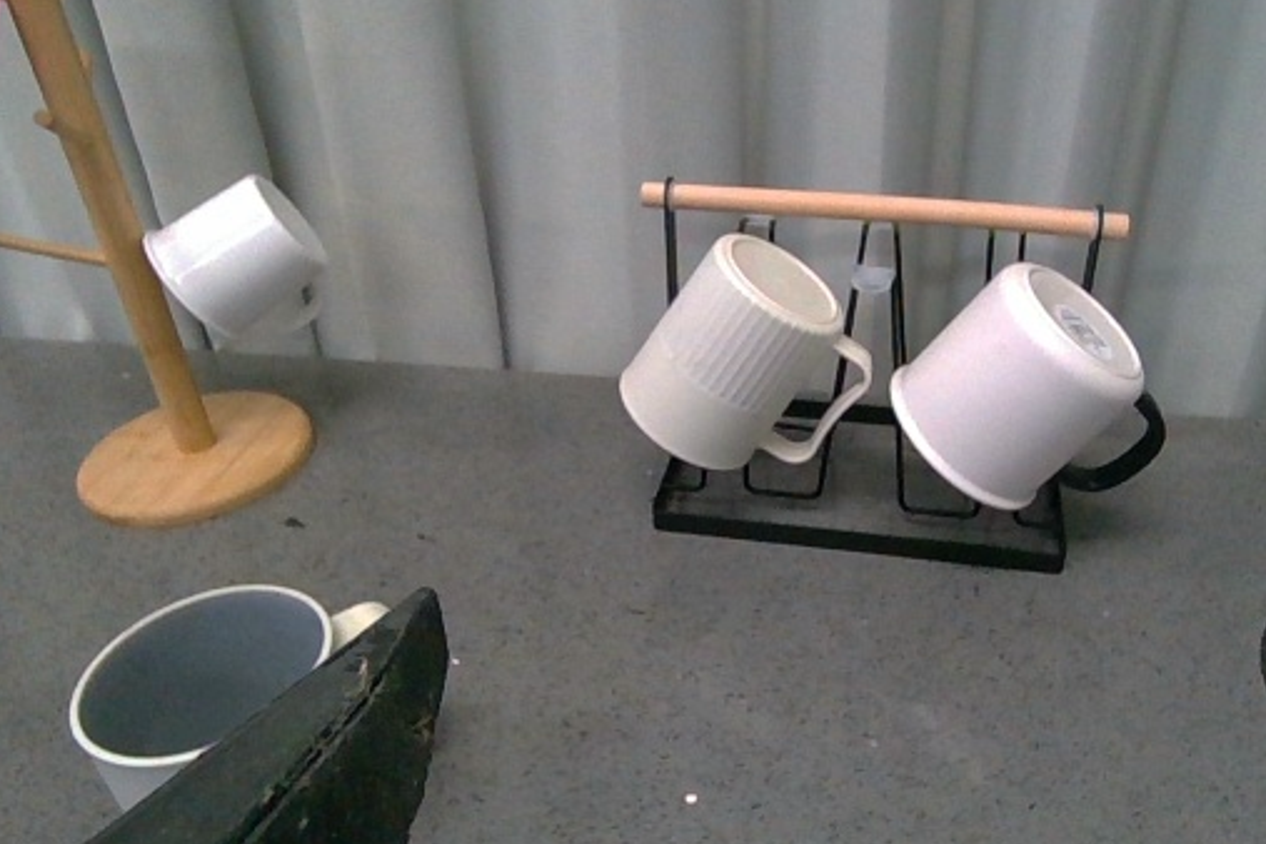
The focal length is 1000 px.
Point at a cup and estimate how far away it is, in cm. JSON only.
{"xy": [747, 328], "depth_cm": 47.1}
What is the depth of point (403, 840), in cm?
8.9
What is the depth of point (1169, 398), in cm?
68.8
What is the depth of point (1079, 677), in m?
0.466
